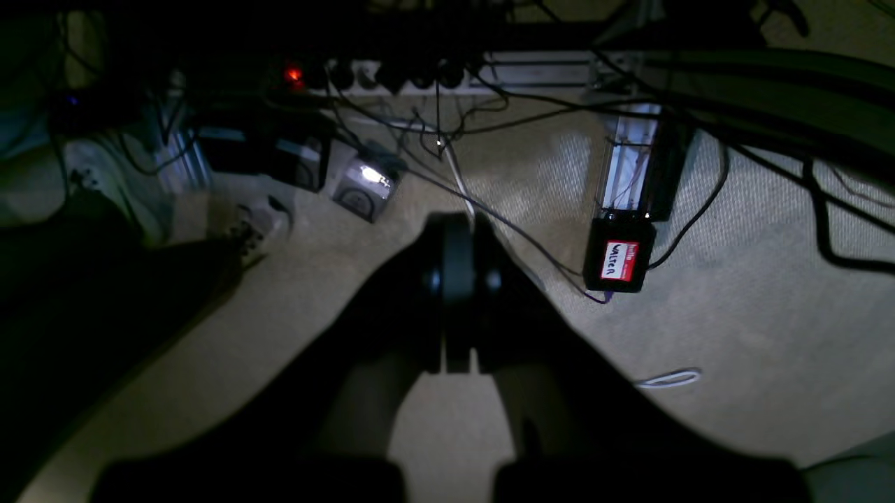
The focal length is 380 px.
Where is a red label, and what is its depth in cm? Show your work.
Position in the image: (619, 258)
Endpoints: (615, 279), (623, 241)
Apparent size = √((623 − 615)² + (279 − 241)²) = 39 px
Actual size ≈ 6.9 cm
Depth = focal length × actual size / apparent size = 380 × 6.9 / 39 = 67.2 cm
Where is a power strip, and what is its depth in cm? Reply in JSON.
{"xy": [419, 74], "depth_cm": 54.2}
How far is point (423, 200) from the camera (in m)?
0.74
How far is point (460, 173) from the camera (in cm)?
71.1
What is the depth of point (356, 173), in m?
0.69
